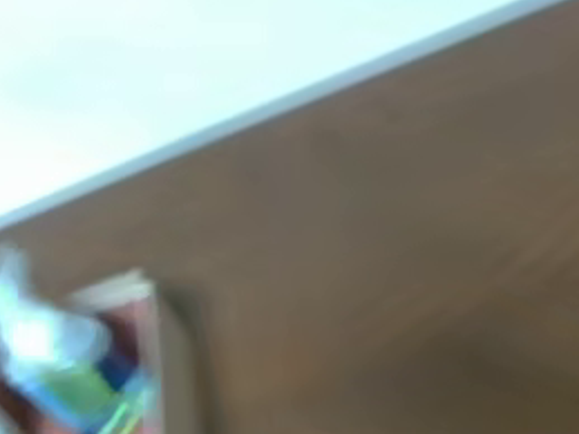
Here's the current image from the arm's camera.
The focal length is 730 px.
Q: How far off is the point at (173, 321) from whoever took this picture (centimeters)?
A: 57.7
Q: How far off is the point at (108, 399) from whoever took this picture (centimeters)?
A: 55.0
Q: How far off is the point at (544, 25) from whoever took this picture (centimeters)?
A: 78.4
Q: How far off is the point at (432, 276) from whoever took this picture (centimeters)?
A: 59.8
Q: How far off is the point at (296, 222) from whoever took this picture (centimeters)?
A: 69.2
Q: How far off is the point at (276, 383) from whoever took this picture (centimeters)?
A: 57.3
